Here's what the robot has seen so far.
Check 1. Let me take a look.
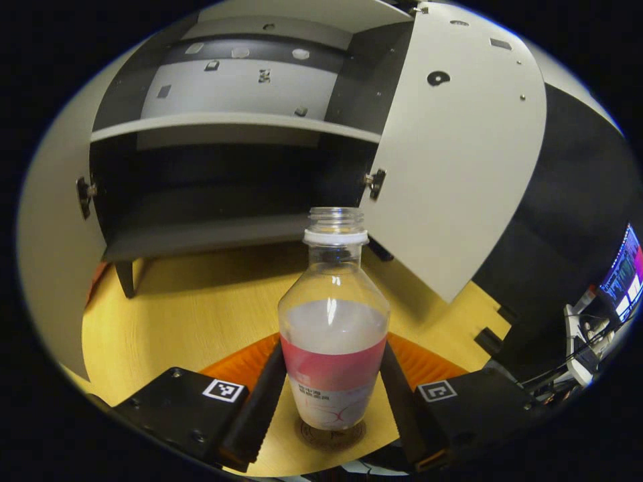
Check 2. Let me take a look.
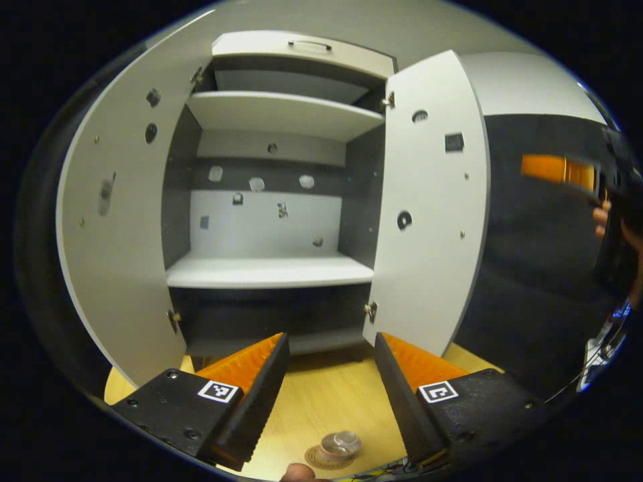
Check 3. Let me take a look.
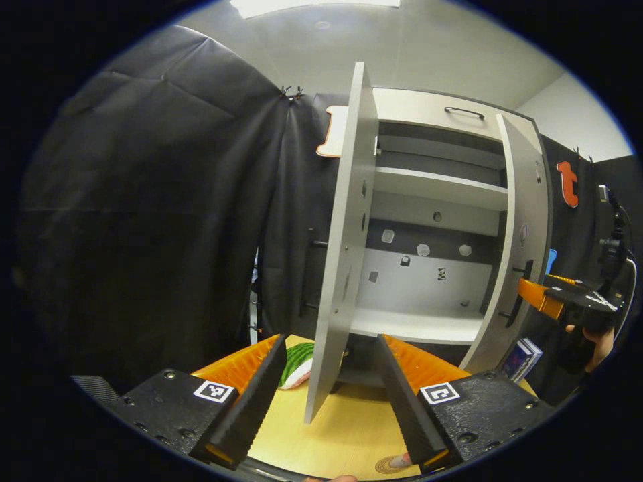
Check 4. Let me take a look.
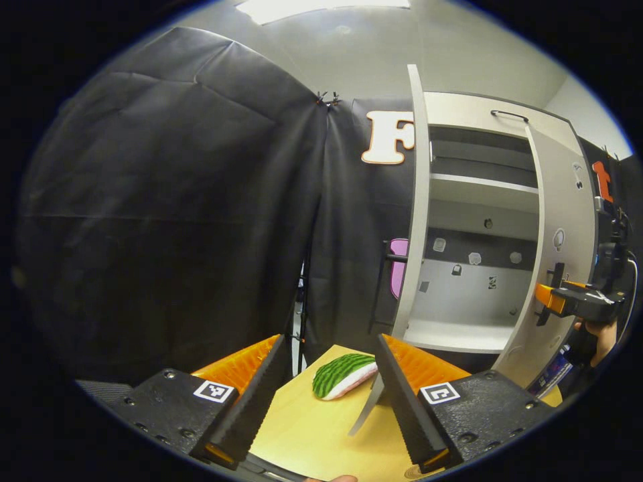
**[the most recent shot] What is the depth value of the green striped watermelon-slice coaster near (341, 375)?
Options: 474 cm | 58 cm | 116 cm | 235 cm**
58 cm

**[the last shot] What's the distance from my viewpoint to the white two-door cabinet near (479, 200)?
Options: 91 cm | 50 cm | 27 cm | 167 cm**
50 cm

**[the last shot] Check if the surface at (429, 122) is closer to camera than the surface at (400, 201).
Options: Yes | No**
Yes

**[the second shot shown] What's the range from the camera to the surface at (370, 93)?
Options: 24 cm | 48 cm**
48 cm

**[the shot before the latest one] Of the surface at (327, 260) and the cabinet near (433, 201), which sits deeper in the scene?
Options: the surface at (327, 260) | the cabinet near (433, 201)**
the cabinet near (433, 201)

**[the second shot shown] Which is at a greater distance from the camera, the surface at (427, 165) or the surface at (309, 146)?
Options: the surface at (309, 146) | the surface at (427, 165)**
the surface at (309, 146)

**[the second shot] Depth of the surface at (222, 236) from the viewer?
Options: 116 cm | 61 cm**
61 cm

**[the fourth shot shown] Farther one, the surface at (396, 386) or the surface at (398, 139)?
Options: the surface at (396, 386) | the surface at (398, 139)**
the surface at (398, 139)

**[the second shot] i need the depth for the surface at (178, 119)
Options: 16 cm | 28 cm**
28 cm

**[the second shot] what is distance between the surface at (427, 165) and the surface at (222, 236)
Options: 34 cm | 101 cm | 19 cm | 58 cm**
58 cm

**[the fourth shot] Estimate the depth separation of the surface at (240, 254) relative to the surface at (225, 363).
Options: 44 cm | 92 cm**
44 cm

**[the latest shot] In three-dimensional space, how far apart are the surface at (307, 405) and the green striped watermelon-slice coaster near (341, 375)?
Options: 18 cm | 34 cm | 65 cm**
18 cm

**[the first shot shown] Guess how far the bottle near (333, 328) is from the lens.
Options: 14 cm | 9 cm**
9 cm

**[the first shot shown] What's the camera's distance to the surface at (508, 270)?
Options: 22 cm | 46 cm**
46 cm

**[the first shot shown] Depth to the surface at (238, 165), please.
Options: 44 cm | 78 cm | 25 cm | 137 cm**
44 cm

